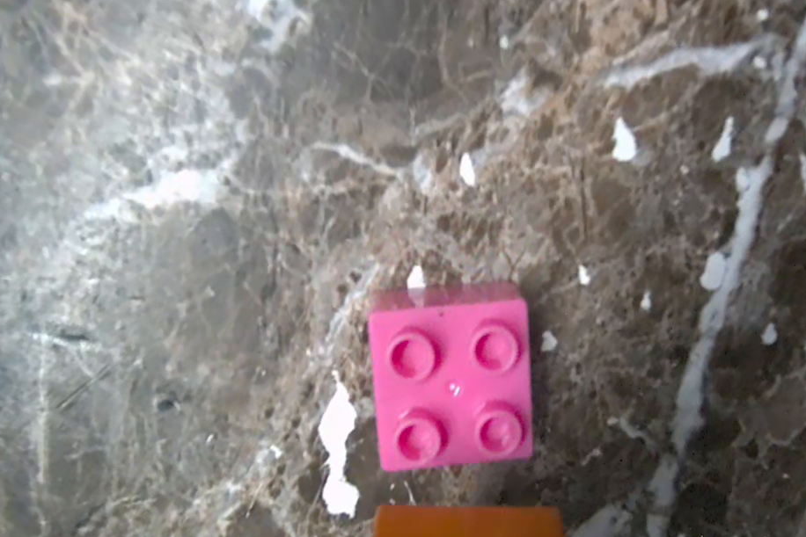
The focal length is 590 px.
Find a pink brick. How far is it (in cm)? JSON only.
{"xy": [450, 337], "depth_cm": 12.5}
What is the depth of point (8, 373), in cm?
13.2
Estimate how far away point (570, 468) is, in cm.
14.6
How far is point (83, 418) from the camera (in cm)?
13.5
